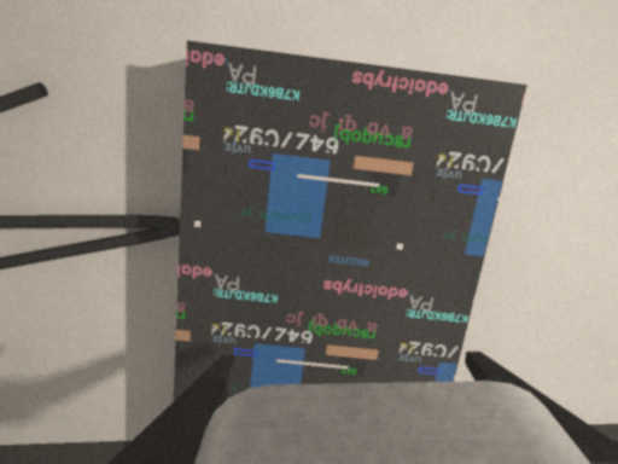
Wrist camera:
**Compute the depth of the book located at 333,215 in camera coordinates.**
17.9 centimeters or so.

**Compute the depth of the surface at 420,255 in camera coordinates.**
18.5 centimeters or so.

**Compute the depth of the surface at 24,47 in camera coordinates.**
18.2 centimeters or so.

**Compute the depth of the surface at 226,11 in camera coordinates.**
17.9 centimeters or so.

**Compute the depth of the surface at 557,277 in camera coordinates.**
21.5 centimeters or so.

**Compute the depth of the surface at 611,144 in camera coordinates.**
19.6 centimeters or so.

